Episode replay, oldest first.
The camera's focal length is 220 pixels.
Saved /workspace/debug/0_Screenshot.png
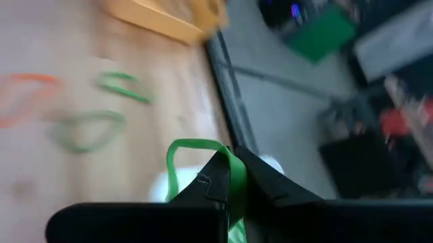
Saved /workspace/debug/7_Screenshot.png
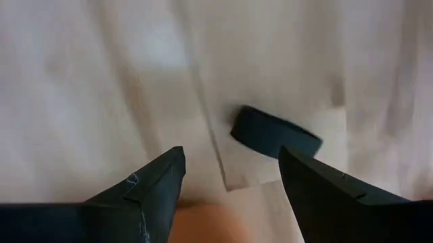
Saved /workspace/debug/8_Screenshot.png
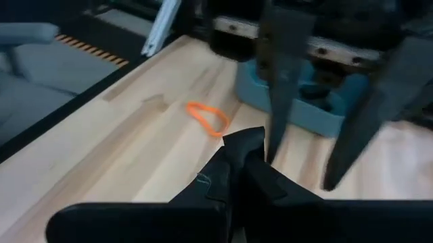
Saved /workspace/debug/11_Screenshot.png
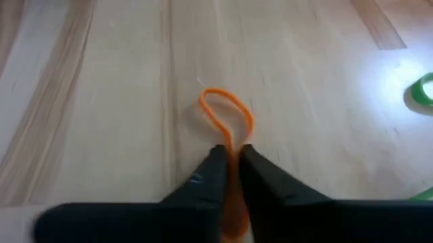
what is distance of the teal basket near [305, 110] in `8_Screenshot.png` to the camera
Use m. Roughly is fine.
roughly 0.3 metres
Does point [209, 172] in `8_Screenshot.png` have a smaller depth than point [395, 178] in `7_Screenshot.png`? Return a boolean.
true
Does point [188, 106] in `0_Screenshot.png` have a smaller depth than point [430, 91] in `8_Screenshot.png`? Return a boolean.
false
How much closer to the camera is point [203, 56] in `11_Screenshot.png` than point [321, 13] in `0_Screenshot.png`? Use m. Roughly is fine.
2.5 metres
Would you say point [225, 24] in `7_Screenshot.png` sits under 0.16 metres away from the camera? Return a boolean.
true
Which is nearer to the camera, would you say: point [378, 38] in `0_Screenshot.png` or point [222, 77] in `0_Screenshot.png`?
point [222, 77] in `0_Screenshot.png`
